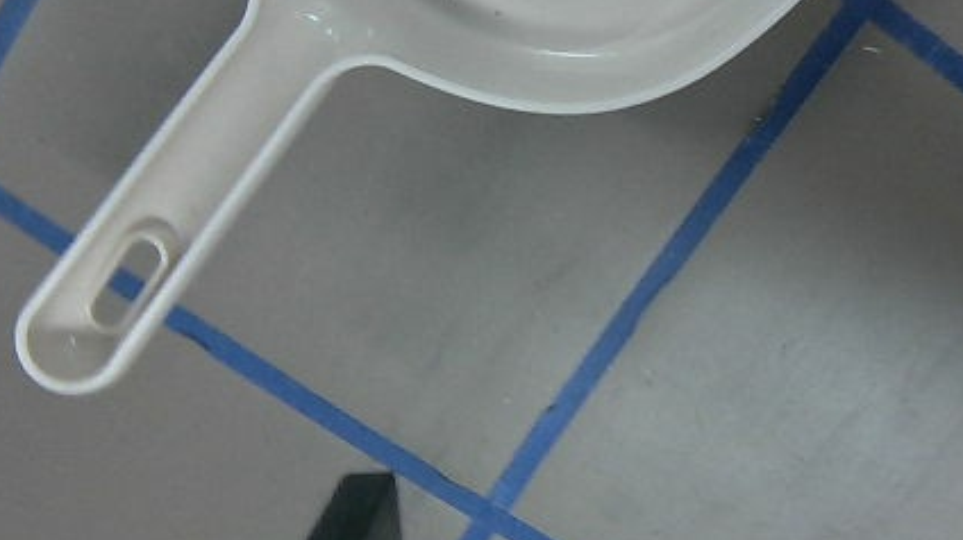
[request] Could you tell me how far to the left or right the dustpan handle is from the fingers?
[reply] 152 millimeters left
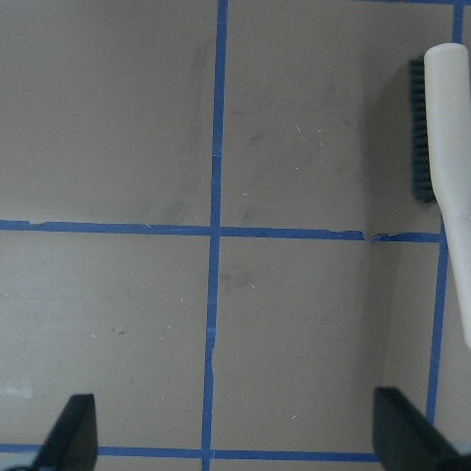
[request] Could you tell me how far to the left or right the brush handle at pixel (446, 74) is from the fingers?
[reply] 208 millimeters right
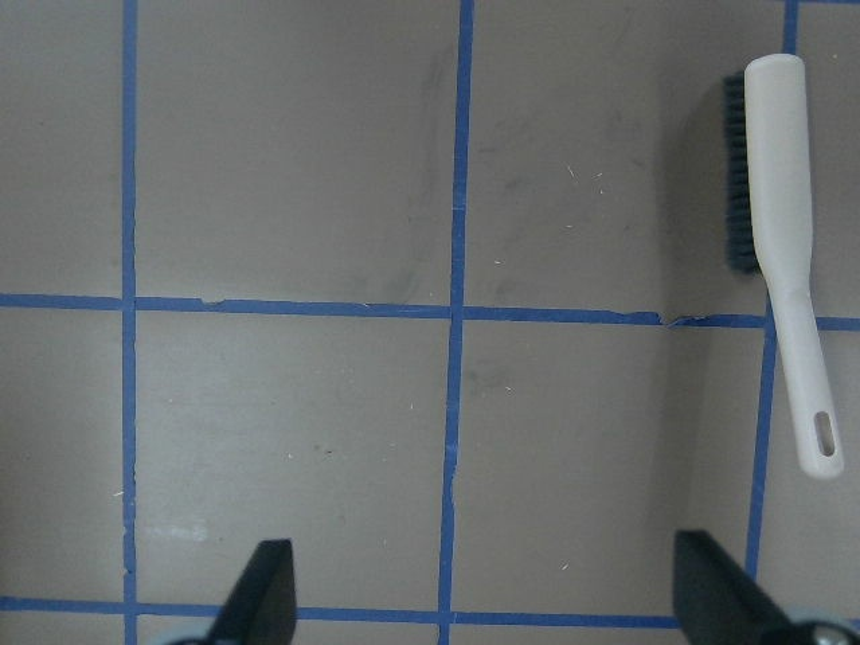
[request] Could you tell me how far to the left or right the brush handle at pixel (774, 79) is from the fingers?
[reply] 208 millimeters right
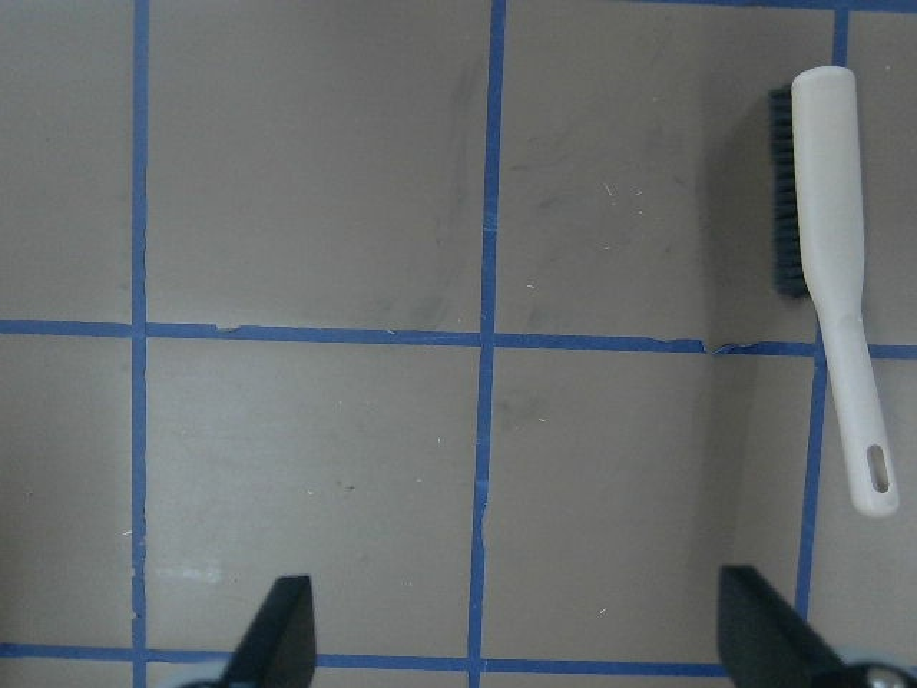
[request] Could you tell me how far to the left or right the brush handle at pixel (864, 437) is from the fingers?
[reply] 225 millimeters right
